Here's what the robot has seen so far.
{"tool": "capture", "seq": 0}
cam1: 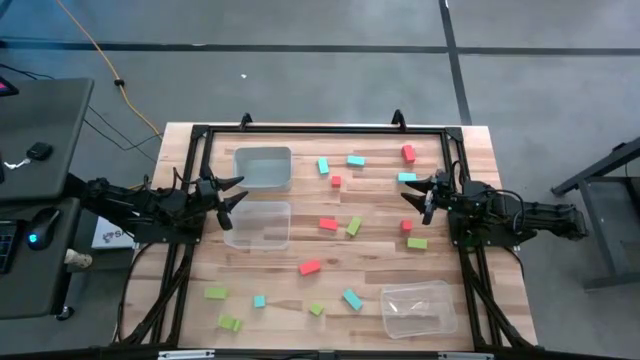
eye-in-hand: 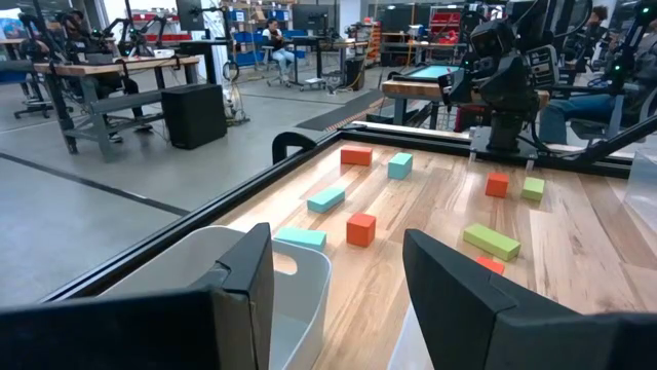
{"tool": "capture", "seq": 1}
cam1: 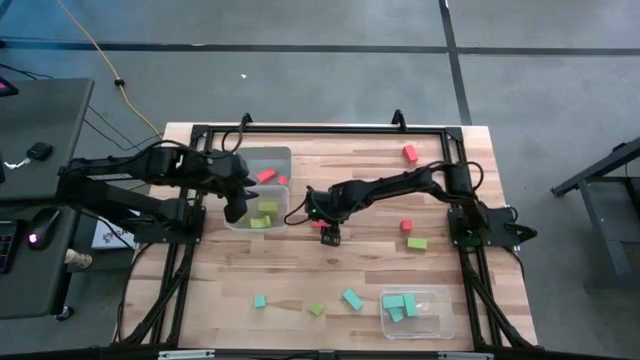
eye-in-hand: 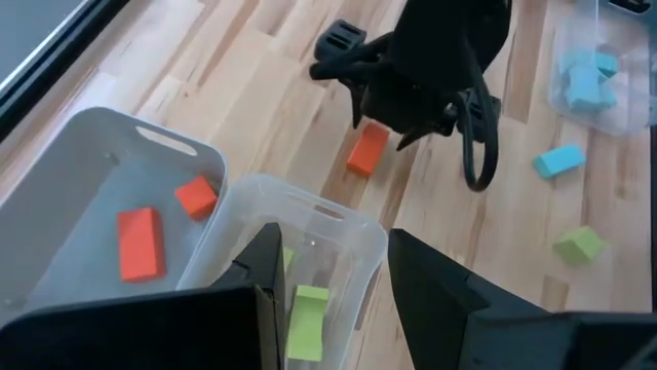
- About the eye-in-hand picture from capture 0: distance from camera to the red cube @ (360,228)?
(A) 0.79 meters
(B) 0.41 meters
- (B)
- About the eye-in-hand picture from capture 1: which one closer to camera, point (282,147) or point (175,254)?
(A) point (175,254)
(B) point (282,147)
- (A)
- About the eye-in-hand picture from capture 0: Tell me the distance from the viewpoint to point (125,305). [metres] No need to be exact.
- 0.04 meters
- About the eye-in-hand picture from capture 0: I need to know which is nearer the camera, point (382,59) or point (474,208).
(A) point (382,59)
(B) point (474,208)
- (B)
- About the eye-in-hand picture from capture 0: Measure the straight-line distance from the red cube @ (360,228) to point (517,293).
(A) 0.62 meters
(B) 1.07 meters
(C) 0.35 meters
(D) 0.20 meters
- (C)
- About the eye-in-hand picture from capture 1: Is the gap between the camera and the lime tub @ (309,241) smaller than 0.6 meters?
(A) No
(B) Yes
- (B)
